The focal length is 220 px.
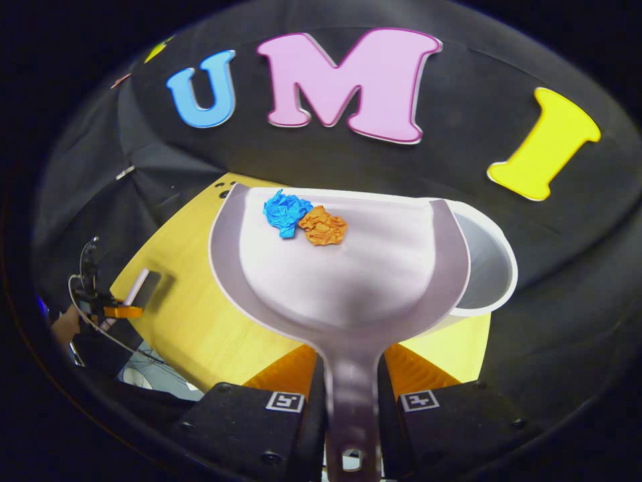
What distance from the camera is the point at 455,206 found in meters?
0.299

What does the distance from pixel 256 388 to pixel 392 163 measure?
0.459 metres

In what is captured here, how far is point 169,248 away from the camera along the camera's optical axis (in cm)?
56.9

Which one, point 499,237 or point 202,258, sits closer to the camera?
point 499,237

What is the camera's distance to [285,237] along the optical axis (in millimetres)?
195

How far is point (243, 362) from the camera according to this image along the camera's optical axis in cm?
36.5

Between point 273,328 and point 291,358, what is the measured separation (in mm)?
25

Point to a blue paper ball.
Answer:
[285,212]

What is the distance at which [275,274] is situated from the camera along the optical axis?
176mm

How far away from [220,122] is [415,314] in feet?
2.165

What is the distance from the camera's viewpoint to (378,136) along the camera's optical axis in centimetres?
35.6

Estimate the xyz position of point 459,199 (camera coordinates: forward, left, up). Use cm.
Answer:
(38.7, -29.8, 10.5)

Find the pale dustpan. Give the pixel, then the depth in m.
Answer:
[341, 282], 0.174 m

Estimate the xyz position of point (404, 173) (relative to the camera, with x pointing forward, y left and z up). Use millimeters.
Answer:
(412, -175, 165)

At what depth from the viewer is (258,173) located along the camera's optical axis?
2.110 ft

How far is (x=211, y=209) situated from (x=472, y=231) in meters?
0.745

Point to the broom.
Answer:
(138,285)

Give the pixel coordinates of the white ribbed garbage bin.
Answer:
(485, 268)

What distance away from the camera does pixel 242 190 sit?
0.667 feet

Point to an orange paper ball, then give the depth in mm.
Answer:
(323, 226), 193 mm

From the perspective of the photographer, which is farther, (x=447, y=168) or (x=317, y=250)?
(x=447, y=168)

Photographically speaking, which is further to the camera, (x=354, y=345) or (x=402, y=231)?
(x=402, y=231)
